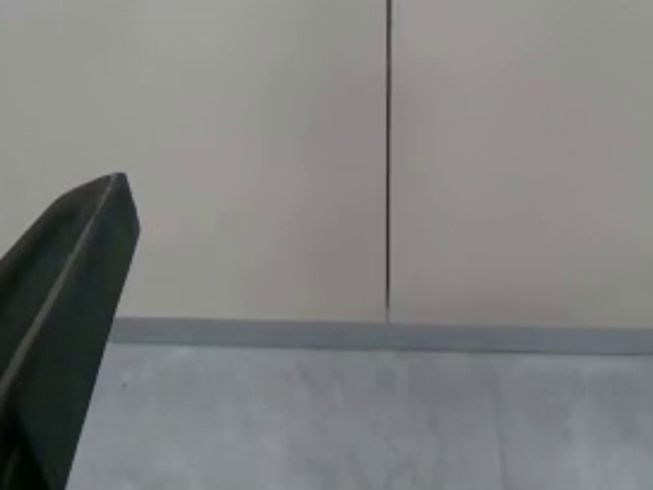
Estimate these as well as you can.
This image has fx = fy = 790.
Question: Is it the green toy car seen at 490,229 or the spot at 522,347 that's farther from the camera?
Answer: I don't see any green toy car in this image.

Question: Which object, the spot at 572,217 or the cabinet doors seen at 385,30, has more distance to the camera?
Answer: The spot at 572,217.

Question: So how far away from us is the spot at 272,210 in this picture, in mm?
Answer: 753 millimetres.

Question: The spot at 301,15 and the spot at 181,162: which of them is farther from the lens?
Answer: The spot at 181,162.

